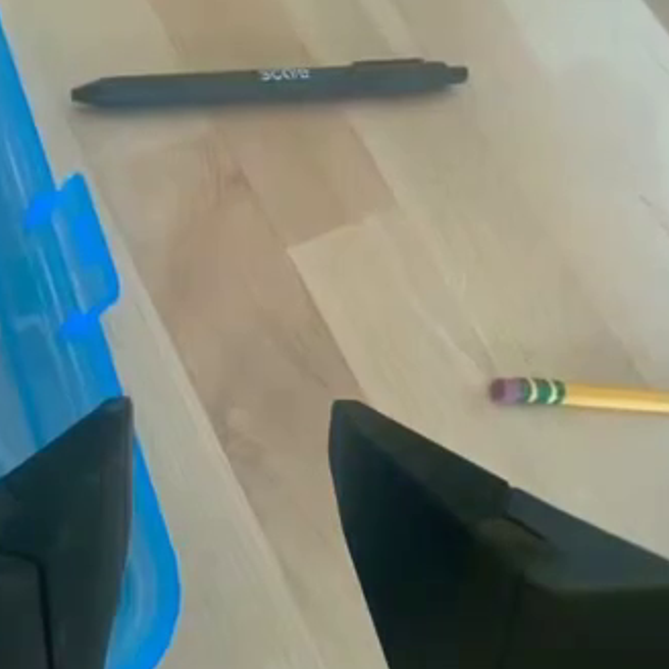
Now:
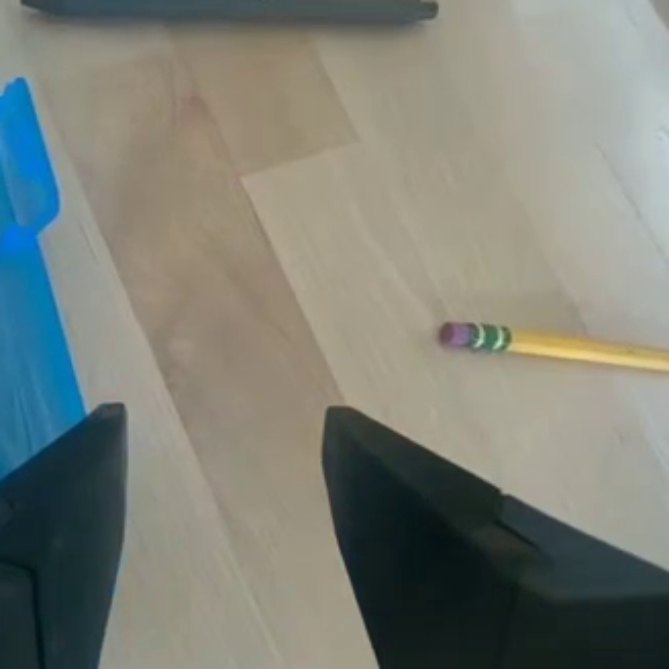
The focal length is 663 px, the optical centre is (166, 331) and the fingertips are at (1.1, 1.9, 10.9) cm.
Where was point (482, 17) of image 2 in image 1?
[512, 77]
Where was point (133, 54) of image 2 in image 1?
[177, 138]
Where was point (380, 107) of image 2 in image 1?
[417, 171]
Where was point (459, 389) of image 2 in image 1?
[515, 446]
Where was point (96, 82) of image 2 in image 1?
[145, 167]
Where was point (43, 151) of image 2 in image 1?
[103, 241]
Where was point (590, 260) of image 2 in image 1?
[641, 308]
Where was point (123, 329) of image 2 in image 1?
[182, 401]
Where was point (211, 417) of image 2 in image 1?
[270, 483]
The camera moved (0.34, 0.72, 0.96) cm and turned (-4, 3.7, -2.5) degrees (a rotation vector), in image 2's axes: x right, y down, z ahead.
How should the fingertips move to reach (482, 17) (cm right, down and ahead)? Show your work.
In image 1: (512, 77)
Lens distortion: small
Corrected for the turn = (512, 77) rotated by (4, -3.7, 2.5) degrees = (480, 46)
Parallax in y = 46 - 17 = 29 px
Pixels from centre = 46 - 331 = -285 px
Depth = (focal length · move down - pixels from centre · move ahead) / parallax = (663 · 0.72 - (-285) · 0.96) / 29 = (477.36 - (-273.6)) / 29 = 750.96 / 29 = 25.9 cm
Right of the camera ≈ 12.5 cm
Down from the camera ≈ -12.4 cm
From the fingertips = (right, down, depth) - fingertips = (12.5, -12.4, 25.9) - (1.1, 1.9, 10.9) = (11.4, -14.3, 15.0) cm
Between the fingers? no
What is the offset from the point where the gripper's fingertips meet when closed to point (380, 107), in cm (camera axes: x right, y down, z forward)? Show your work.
In image 1: (417, 171)
Lens distortion: small
Corrected for the turn = (417, 171) rotated by (4, -3.7, 2.5) degrees = (381, 136)
Parallax in y = 136 - 107 = 29 px
Pixels from centre = 136 - 331 = -195 px
Depth = (focal length · move down - pixels from centre · move ahead) / parallax = (663 · 0.72 - (-195) · 0.96) / 29 = (477.36 - (-187.2)) / 29 = 664.56 / 29 = 22.9 cm
Right of the camera = (x - centre x) · depth / focal length = (380 - 166) · 22.9 / 663 = 7.4 cm
Down from the camera = (y - centre y) · depth / focal length = (107 - 331) · 22.9 / 663 = -7.7 cm
From the fingertips = (right, down, depth) - fingertips = (7.4, -7.7, 22.9) - (1.1, 1.9, 10.9) = (6.3, -9.6, 12.0) cm
Between the fingers? no
